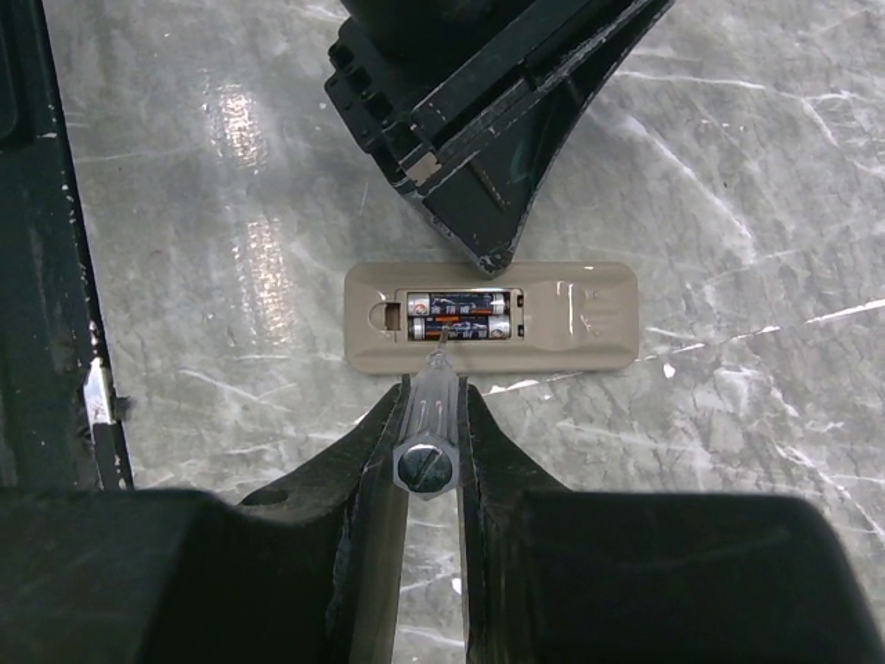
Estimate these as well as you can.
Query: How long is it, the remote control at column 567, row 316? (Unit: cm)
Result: About 13.7 centimetres
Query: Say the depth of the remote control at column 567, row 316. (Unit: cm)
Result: About 24.3 centimetres
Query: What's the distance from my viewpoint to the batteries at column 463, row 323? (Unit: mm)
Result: About 236 millimetres
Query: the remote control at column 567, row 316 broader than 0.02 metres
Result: Yes
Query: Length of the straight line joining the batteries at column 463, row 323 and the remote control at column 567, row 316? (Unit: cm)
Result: About 4.7 centimetres
